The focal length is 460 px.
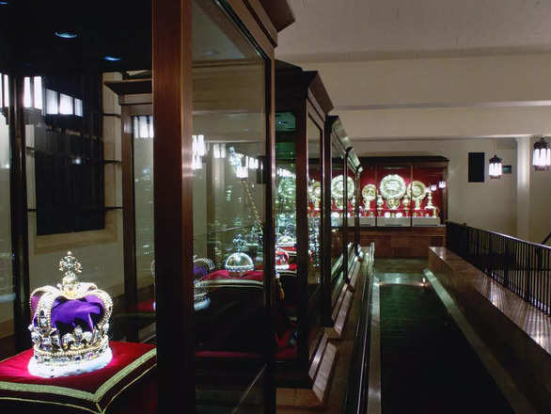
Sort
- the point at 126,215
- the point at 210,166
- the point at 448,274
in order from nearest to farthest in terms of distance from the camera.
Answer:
1. the point at 210,166
2. the point at 126,215
3. the point at 448,274

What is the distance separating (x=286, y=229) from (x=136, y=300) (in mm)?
1286

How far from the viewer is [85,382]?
1638mm

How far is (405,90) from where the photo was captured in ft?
22.6

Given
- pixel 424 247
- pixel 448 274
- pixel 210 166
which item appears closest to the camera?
pixel 210 166

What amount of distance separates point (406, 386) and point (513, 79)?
15.4 feet

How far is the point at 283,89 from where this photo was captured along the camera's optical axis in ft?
10.2

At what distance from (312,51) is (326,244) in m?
3.16

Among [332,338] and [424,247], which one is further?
[424,247]

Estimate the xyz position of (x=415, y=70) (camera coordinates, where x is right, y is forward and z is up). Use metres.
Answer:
(2.07, 6.86, 2.03)

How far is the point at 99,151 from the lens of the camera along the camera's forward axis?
240 inches

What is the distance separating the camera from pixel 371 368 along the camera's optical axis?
4.14 m

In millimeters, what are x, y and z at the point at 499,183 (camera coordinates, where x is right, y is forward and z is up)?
(8133, 16736, 864)

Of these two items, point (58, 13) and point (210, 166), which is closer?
point (58, 13)

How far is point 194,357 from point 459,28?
558 centimetres

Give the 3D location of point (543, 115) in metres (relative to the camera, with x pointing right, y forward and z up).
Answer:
(6.07, 10.51, 2.08)

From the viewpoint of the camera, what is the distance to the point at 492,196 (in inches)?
660

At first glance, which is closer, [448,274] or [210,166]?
[210,166]

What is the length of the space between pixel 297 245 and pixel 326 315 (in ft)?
4.80

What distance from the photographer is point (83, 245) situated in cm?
557

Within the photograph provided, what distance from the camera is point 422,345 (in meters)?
6.03

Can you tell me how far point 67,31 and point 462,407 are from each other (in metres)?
4.37

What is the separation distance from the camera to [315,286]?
3.88 metres
